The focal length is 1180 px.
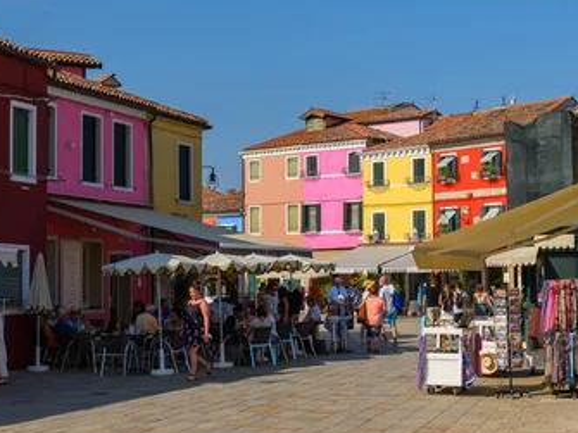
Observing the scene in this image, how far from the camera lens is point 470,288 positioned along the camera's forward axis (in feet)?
155

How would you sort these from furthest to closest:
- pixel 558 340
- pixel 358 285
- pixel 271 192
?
pixel 271 192, pixel 358 285, pixel 558 340

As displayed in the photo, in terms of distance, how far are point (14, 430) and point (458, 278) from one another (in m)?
37.1

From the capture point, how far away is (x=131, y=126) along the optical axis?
27.6 m

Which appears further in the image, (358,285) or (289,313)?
(358,285)

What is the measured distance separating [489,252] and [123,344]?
22.6 ft

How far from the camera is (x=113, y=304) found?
86.3 ft

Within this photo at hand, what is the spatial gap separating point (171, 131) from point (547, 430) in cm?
1873

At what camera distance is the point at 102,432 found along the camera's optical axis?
12.3 metres

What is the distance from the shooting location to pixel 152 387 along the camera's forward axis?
17.3m

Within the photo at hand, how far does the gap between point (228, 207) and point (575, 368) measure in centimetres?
5288

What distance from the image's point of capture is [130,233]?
23686 mm

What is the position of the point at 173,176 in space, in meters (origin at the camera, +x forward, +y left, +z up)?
(29.53, 2.89, 0.99)

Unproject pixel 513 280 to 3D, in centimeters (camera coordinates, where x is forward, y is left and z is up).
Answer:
(4160, -797, -227)

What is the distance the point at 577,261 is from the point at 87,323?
9.63 meters

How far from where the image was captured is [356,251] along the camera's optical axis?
51067 millimetres

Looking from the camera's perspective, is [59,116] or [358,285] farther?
[358,285]

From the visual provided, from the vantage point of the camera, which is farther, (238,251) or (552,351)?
(238,251)

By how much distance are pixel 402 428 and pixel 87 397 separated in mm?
5104

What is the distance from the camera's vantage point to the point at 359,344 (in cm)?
2779

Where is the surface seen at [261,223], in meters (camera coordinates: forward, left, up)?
(59.44, 1.39, -0.35)

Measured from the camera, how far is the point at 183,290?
30.5 meters

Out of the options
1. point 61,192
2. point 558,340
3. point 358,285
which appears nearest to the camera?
point 558,340
